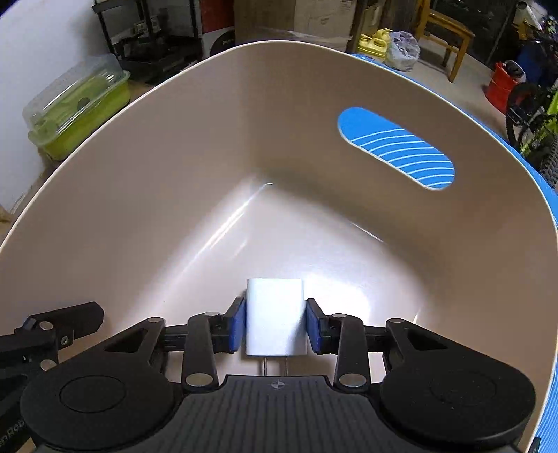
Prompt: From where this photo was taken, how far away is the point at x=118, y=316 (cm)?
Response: 14.5 centimetres

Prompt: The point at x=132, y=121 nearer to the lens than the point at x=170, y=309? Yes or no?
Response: yes

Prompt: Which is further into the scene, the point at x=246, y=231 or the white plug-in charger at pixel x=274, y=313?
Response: the point at x=246, y=231

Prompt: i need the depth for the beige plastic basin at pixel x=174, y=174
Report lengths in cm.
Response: 13.8 centimetres

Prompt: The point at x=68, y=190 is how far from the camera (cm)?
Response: 8.2 centimetres

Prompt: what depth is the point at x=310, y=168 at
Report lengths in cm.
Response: 19.5 centimetres

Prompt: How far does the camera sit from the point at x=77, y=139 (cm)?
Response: 51.5 centimetres

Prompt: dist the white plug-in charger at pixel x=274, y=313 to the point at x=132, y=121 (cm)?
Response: 12.1 centimetres

